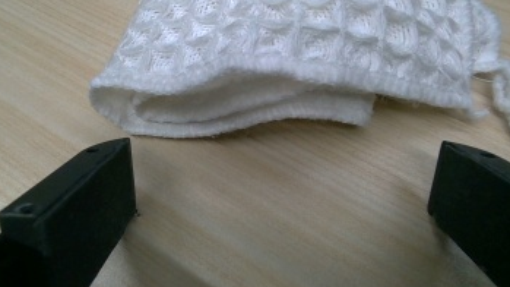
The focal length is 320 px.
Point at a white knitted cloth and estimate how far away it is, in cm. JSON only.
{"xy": [272, 35], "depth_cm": 8.1}
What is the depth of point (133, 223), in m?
0.094
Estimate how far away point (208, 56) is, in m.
0.084
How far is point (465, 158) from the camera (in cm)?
7.1
